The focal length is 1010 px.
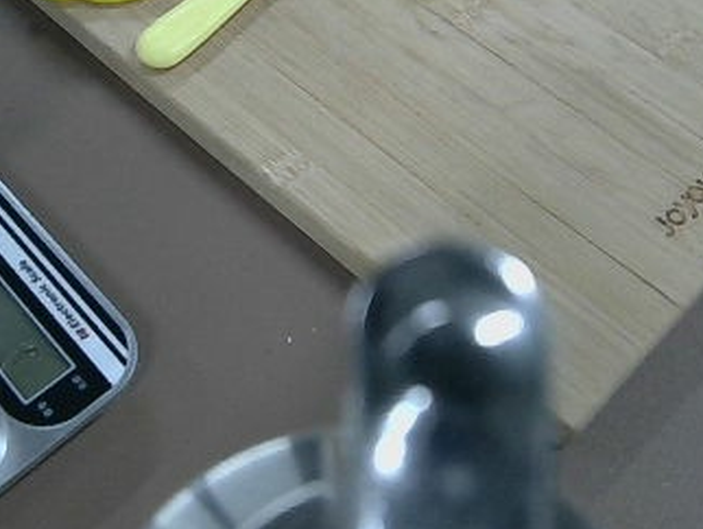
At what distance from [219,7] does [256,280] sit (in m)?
0.120

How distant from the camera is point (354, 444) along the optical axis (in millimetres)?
202

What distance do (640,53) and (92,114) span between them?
22.8 cm

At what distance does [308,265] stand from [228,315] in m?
0.037

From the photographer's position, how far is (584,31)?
16.82 inches

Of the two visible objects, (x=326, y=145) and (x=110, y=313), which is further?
(x=326, y=145)

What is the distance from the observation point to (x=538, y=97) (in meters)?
0.410

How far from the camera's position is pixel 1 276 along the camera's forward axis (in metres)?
0.358

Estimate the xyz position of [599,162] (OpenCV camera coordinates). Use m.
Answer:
(0.094, -0.039, 0.397)

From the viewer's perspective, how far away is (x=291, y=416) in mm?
360

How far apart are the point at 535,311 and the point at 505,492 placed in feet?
0.534

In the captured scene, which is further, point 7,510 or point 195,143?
point 195,143

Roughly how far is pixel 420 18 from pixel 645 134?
102mm

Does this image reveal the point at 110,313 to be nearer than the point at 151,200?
Yes

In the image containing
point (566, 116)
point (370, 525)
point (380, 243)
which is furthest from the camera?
point (566, 116)

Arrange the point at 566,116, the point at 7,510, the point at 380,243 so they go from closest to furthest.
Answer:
the point at 7,510 → the point at 380,243 → the point at 566,116

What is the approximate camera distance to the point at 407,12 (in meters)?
0.429

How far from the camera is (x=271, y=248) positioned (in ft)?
1.287

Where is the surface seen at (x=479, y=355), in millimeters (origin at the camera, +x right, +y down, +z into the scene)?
(27, 19, 220)

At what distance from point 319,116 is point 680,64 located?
0.147m

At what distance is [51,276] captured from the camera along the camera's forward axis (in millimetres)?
359

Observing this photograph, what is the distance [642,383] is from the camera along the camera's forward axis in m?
0.373

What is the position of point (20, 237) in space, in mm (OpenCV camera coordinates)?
(-123, -10, 366)
